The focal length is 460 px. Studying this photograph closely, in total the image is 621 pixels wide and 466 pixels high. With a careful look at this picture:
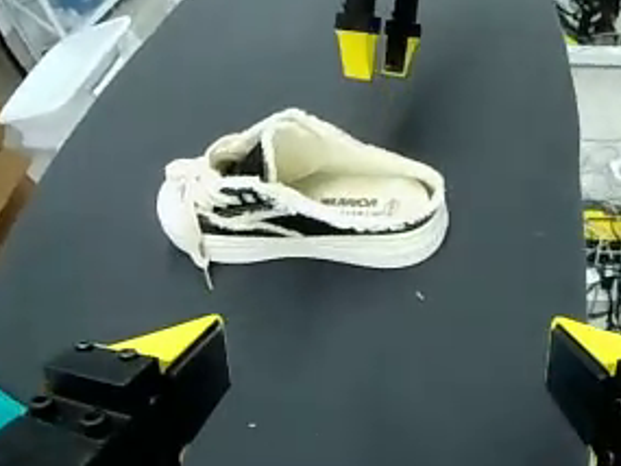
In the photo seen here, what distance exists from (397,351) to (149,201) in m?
0.321

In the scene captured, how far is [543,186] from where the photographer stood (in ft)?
1.143

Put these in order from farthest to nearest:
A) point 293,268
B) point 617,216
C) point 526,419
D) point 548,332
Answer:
point 617,216 > point 293,268 > point 548,332 > point 526,419

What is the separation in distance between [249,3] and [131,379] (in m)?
0.756

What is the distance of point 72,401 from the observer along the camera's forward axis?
83 millimetres

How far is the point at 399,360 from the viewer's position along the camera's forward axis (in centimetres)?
31.4

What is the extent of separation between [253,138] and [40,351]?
1.089 ft

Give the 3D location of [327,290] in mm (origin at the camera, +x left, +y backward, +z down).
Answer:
(-13, -364, 46)

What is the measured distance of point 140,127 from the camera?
0.589 meters

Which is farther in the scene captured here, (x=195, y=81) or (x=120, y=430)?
(x=195, y=81)

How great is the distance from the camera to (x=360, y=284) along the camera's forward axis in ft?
1.174

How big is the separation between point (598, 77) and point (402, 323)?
4.884ft

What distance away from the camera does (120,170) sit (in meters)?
0.547

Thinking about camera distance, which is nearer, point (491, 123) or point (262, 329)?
point (262, 329)

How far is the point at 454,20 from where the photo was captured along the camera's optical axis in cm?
51.2

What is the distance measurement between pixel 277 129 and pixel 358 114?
16.5cm

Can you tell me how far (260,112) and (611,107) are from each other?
4.237 feet

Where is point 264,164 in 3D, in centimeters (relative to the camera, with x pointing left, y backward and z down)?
(3.2, -31.9, -4.7)

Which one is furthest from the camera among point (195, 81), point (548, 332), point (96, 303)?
point (195, 81)

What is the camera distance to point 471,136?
1.323 feet

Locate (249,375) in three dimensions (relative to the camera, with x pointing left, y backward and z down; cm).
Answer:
(4.9, -34.5, 11.1)

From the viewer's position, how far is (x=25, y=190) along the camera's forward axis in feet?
5.905
